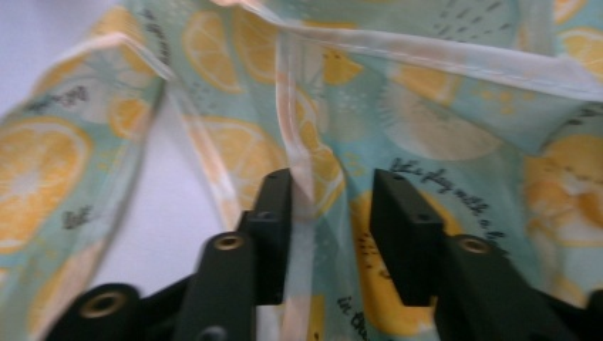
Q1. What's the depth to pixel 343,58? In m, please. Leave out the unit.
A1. 0.121

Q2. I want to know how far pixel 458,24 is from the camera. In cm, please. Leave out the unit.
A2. 12.1

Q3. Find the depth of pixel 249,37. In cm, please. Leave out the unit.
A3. 12.7

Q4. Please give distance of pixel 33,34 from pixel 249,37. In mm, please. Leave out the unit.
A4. 118

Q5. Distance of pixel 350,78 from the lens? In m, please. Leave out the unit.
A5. 0.118

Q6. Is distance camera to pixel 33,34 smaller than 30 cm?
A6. yes

